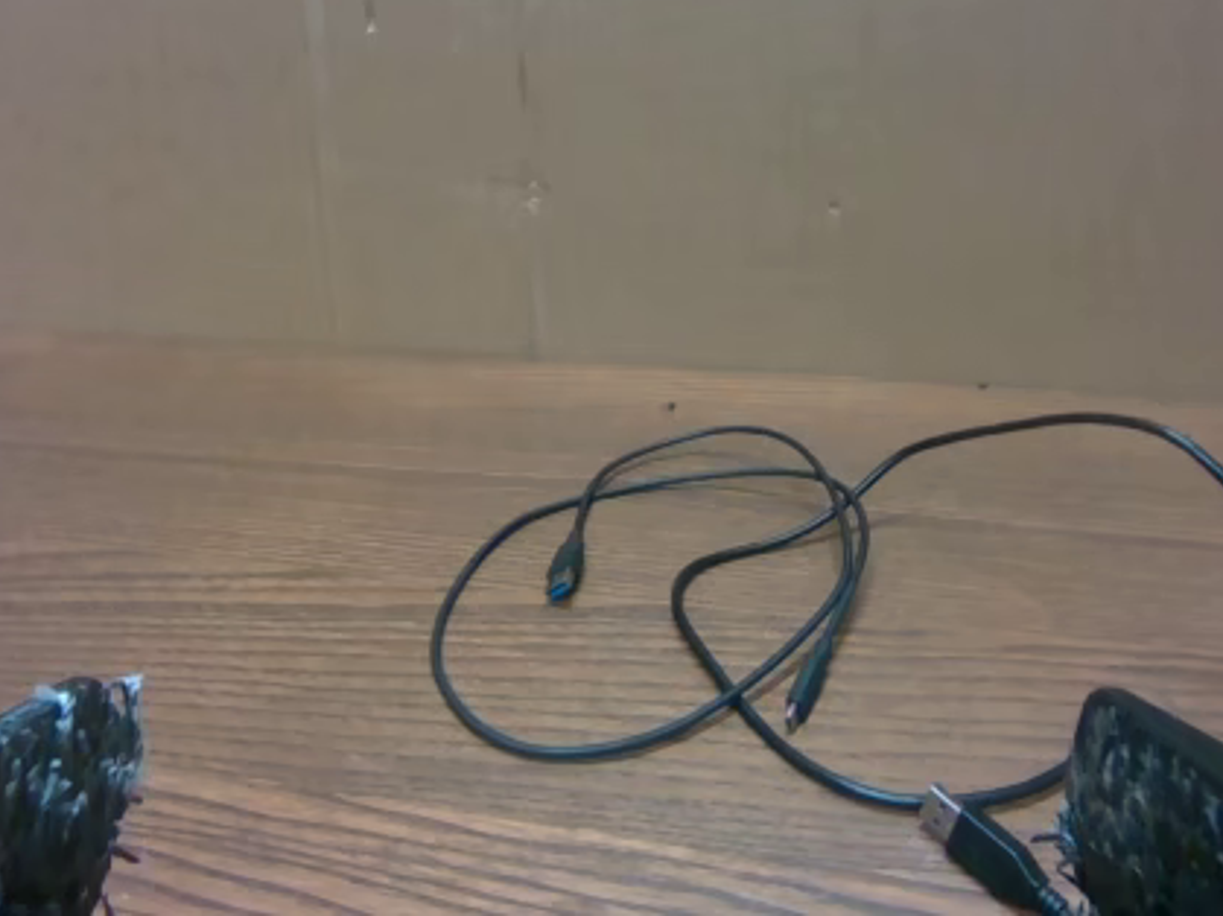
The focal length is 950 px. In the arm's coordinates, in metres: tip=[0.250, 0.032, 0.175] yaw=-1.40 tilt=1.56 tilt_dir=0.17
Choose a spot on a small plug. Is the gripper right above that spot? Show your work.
Small plug: pixel (567, 564)
Going straight down, the gripper lands: below the picture
Gap right in the picture: about -0.025 m
Gap up in the picture: about 0.281 m
Picture right, in the arm's axes = (cos(yaw), sin(yaw)) = (cos(-1.40), sin(-1.40)) = (0.170, -0.985)
Picture up, in the arm's axes = (-sin(yaw), cos(yaw)) = (0.985, 0.170)
Move = gap right * picture right + gap up * picture up = -0.025 * (0.170, -0.985) + 0.281 * (0.985, 0.170) = (0.273, 0.072) m
Target = tip + move = (0.250, 0.032) + (0.273, 0.072) = (0.523, 0.104) m
Distance to move = sqrt(0.273^2 + 0.072^2) = 0.282 m
Lined up (within 0.02 m)? 0.282 >= 0.02, so no
